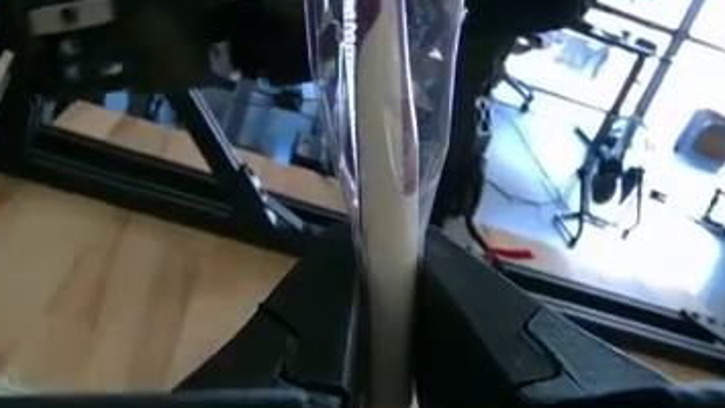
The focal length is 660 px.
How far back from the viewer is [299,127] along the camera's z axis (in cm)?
252.6

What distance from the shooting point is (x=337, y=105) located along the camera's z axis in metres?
0.091

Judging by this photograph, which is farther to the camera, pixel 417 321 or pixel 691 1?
pixel 691 1

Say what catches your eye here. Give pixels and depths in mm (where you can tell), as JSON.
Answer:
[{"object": "wrapper", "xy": [380, 221], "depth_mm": 89}, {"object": "clear-wrapped toothbrush", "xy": [376, 29]}]

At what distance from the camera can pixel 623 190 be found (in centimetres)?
330.2

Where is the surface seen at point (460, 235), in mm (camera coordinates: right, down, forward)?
(90, 28, 635)

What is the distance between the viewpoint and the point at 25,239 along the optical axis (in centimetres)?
48.2

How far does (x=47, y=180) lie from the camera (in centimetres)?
54.9

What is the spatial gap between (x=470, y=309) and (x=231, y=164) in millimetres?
495

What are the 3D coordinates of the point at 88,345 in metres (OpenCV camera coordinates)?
(-0.172, 0.088, 0.418)

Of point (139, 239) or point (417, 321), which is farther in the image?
point (139, 239)

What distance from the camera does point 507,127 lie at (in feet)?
13.035

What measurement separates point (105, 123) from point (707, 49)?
4.085 metres

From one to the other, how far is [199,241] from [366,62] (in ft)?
1.628

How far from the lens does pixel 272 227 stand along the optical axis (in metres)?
0.578

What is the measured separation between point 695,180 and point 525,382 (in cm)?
441.5

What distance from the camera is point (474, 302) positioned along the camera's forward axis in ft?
0.263

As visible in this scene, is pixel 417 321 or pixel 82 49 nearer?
pixel 417 321
